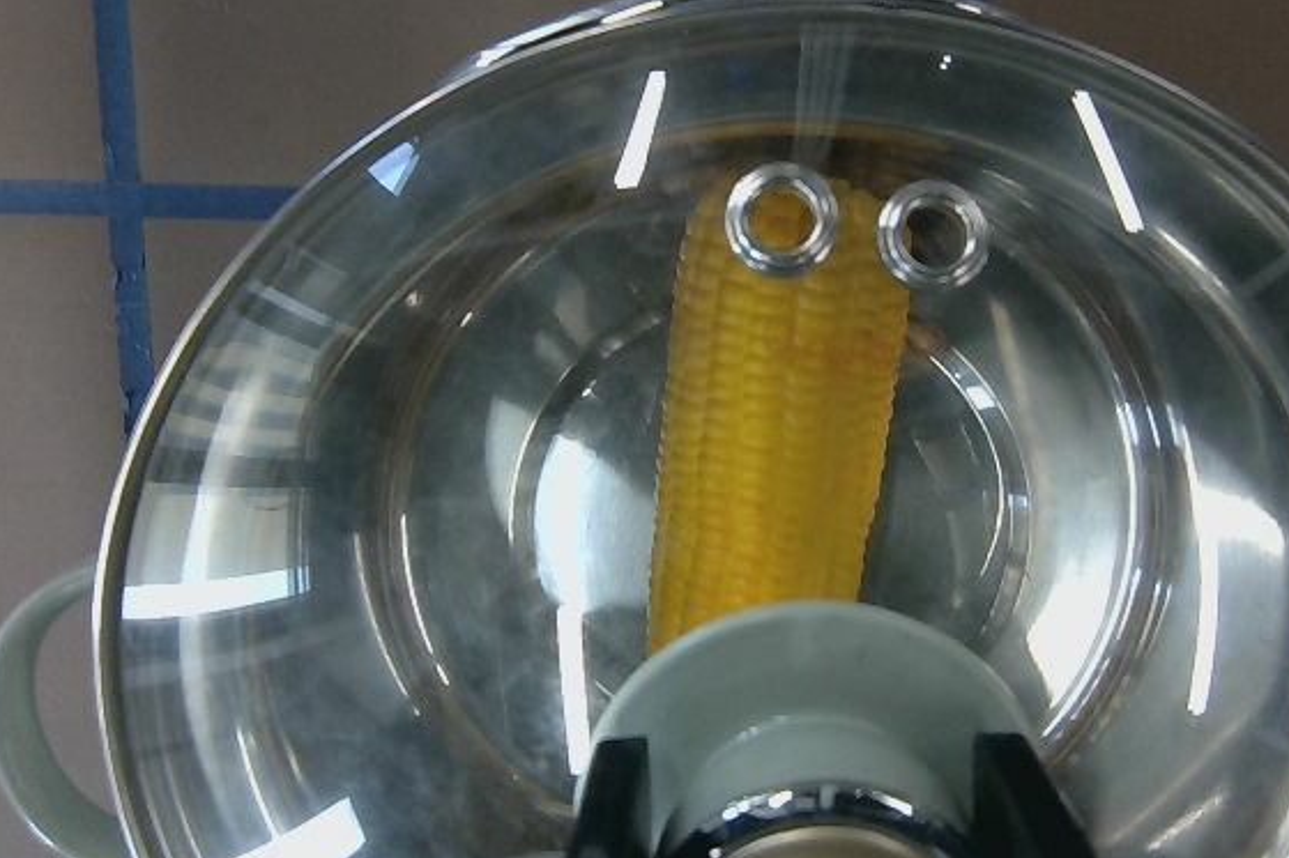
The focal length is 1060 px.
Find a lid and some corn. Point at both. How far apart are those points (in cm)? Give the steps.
Lid: pixel (1096, 410), depth ≈ 25.1 cm
Corn: pixel (783, 364), depth ≈ 22.0 cm
Offset across the image ≈ 7.6 cm
Depth offset = 25.1 - 22.0 = 3.1 cm
Distance = √(offset across the image² + depth offset²) = √(7.6² + 3.1²) = 8.2 cm
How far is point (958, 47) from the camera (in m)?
0.17
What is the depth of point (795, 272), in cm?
21.5
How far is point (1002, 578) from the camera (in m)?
0.28
